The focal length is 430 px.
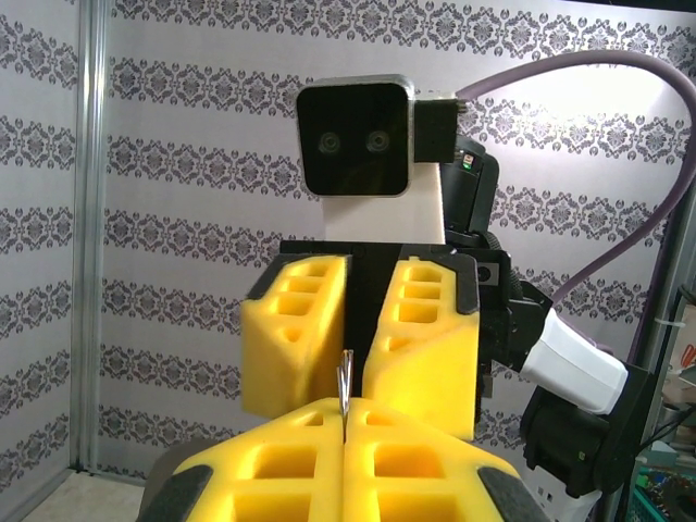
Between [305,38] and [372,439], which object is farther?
[305,38]

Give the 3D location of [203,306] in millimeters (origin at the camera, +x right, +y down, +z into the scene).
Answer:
(-259, 79, 809)

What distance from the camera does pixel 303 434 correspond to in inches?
2.94

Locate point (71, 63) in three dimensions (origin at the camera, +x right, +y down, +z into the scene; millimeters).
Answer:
(-459, -342, 721)

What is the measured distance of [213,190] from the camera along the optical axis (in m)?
0.771

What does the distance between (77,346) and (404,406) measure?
90.7 cm

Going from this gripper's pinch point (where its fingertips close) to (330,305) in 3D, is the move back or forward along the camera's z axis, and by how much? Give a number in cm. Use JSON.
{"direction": "forward", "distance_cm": 3.1}

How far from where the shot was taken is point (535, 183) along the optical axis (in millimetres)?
706

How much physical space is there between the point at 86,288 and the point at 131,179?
22.6 cm

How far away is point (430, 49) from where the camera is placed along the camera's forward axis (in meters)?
0.699

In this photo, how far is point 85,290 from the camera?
80.9 centimetres

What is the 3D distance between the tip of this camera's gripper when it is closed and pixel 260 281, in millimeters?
58

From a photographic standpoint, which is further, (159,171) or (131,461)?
(131,461)

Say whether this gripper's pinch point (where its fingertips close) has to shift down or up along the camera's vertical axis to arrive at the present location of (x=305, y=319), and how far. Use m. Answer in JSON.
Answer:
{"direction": "up", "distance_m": 0.020}

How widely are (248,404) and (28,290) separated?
0.761 m

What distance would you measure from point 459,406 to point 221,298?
2.429ft

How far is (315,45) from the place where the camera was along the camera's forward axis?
0.717m

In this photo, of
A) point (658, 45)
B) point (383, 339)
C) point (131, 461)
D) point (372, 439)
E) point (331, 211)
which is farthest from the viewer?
point (131, 461)

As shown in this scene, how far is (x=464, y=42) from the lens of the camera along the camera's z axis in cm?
69.2

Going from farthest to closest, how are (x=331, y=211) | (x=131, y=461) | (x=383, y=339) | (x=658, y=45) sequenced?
(x=131, y=461) > (x=658, y=45) > (x=331, y=211) > (x=383, y=339)

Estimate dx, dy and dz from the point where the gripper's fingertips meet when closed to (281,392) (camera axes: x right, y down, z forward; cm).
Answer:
(-1.5, -0.3, 1.1)

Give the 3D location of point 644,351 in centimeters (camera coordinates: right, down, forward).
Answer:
(50.6, 14.6, 70.6)

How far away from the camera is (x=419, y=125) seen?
0.157 meters

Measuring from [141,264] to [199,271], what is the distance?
115mm

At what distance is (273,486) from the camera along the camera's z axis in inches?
2.37

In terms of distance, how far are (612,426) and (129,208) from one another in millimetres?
801
